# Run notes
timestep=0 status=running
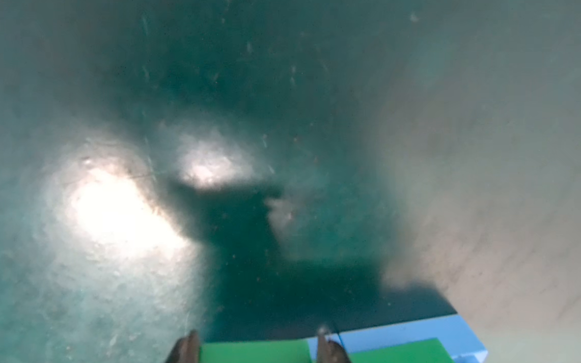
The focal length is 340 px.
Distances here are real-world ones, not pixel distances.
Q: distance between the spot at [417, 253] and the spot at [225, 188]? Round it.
Looks like 9 cm.

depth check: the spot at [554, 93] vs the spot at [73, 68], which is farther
The spot at [554, 93] sits farther back.

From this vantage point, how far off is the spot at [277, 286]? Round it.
Roughly 13 cm from the viewpoint.

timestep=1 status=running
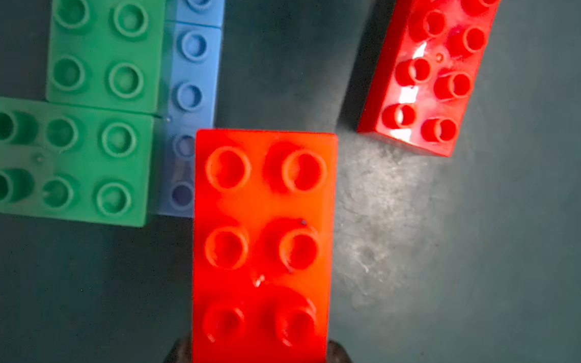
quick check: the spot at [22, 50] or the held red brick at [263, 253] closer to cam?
Closer: the held red brick at [263, 253]

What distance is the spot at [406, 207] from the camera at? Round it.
That's 15 cm.

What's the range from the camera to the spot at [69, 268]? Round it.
I'd say 13 cm.

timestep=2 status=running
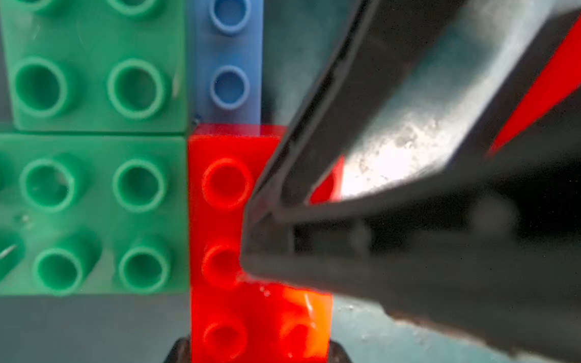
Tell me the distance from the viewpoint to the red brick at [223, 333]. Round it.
About 8 cm.

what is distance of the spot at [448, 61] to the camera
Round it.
The depth is 11 cm.

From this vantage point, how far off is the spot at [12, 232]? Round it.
Maybe 7 cm.

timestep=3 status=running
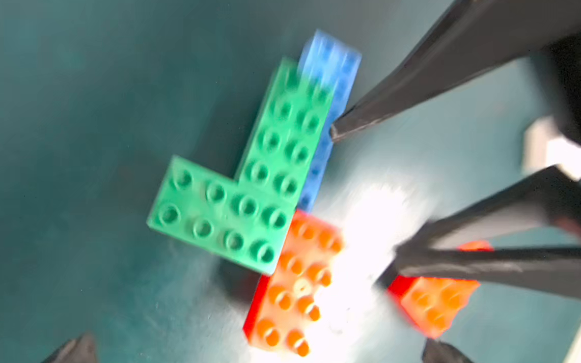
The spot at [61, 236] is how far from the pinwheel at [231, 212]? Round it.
That's roughly 9 cm.

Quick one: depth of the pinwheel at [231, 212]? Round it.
Approximately 16 cm.

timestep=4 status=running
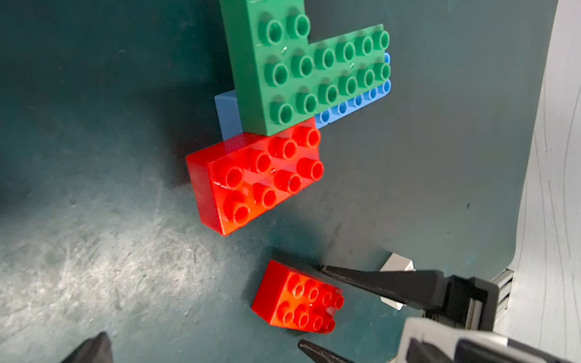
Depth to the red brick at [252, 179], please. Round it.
About 14 cm.

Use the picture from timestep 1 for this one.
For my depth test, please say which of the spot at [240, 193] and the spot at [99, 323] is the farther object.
That's the spot at [99, 323].

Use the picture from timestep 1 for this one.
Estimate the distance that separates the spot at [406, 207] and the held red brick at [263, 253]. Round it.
Estimated: 10 cm.

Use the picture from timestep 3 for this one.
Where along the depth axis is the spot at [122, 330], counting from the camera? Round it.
About 18 cm.

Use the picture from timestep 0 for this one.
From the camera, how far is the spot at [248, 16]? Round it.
Somewhere near 8 cm.

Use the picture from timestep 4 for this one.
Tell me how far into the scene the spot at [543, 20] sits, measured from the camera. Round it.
It's 53 cm away.

